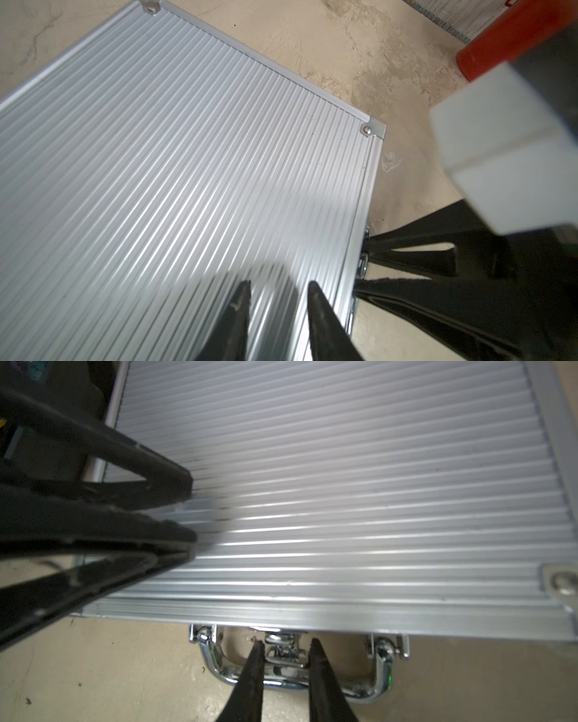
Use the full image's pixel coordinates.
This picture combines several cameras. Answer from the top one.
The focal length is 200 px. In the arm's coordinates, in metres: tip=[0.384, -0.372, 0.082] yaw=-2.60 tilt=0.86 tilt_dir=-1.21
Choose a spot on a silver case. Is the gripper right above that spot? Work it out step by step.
Silver case: pixel (188, 156)
Going straight down, the gripper lands at: (277, 288)
Error right in the picture ≈ -0.052 m
Error up in the picture ≈ 0.063 m
Picture right, in the arm's axes = (cos(yaw), sin(yaw)) = (cos(-2.60), sin(-2.60)) = (-0.857, -0.516)
Picture up, in the arm's axes = (-sin(yaw), cos(yaw)) = (0.516, -0.857)
Move = error right × picture right + error up × picture up = -0.052 × (-0.857, -0.516) + 0.063 × (0.516, -0.857) = (0.077, -0.027) m
Goal = tip + move = (0.384, -0.372) + (0.077, -0.027) = (0.461, -0.399) m
Length of the move = √(0.077² + (-0.027)²) = 0.082 m
Lined up (within 0.02 m)? 0.082 ≥ 0.02, so no
